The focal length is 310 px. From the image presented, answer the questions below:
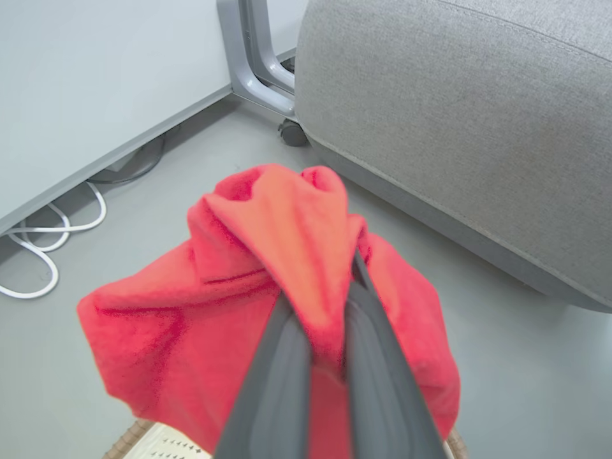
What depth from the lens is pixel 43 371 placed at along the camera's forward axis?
0.411m

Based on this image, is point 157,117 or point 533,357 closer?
point 533,357

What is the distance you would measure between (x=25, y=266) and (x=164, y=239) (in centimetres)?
20.3

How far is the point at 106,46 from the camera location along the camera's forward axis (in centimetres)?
43.1

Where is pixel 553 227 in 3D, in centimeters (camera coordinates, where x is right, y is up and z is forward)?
(25.9, 0.1, 30.2)

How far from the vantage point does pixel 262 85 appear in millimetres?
639

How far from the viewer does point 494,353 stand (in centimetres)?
40.3

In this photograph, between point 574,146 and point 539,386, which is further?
point 539,386

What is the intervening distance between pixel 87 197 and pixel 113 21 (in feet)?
0.961

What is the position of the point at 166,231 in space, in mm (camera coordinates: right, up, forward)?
(-227, -3, 530)

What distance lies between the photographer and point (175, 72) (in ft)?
1.747

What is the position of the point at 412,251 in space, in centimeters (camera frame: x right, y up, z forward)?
(17.4, -3.6, 50.0)

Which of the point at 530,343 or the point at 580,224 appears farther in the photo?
the point at 530,343

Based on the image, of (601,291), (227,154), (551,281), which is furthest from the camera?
(227,154)

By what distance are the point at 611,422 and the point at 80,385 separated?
66.4cm

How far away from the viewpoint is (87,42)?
412 mm

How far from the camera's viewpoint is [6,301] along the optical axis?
46.4 cm

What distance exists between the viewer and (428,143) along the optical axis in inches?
13.57

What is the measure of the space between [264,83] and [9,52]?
1.445 ft

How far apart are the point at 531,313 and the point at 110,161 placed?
701mm

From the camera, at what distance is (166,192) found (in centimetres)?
57.9

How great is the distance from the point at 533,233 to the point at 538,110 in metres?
0.138

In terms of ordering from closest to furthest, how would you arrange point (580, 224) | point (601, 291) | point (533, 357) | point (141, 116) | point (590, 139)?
point (590, 139)
point (580, 224)
point (601, 291)
point (533, 357)
point (141, 116)
